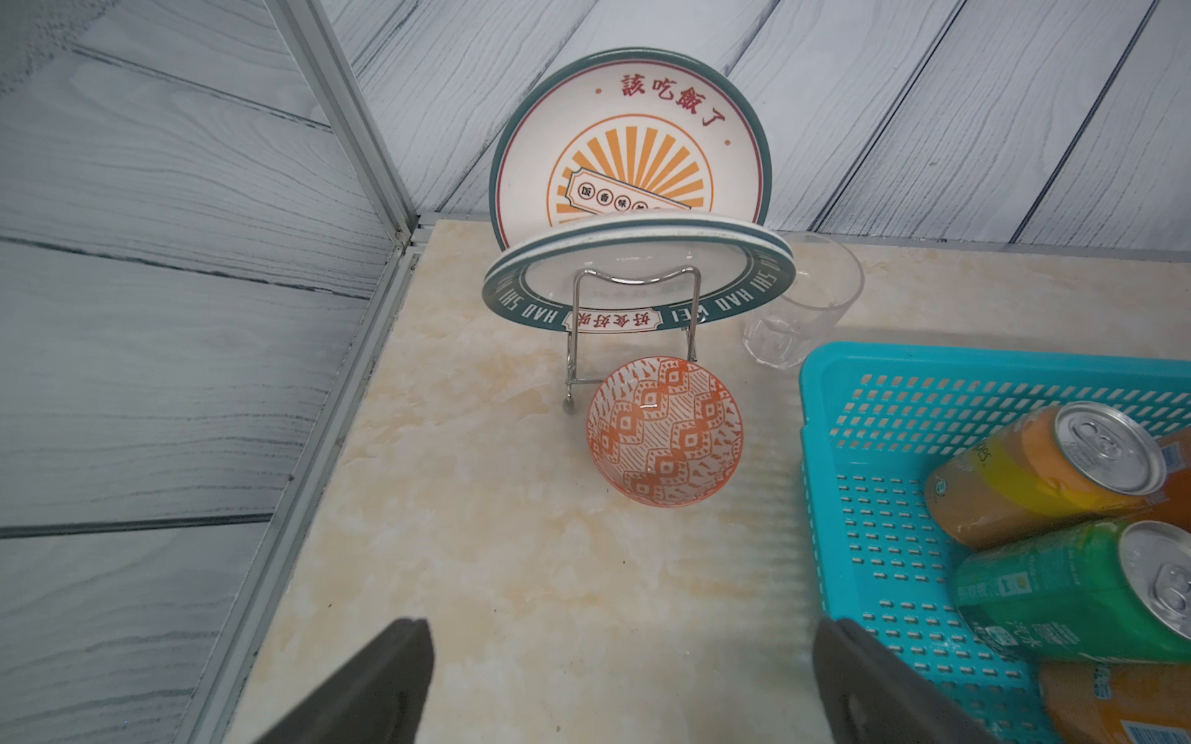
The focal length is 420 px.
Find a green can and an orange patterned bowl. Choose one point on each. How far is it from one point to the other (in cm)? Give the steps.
Green can: pixel (1081, 593), depth ≈ 21.6 cm
Orange patterned bowl: pixel (664, 414), depth ≈ 35.6 cm
Gap across the image ≈ 21.5 cm
Depth gap = 35.6 - 21.6 = 14.0 cm
Total distance = √(gap across the image² + depth gap²) = √(21.5² + 14.0²) = 25.7 cm
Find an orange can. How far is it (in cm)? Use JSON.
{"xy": [1069, 466], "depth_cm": 23.2}
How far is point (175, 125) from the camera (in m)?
0.280
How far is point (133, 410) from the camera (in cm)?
27.0
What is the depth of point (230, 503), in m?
0.334
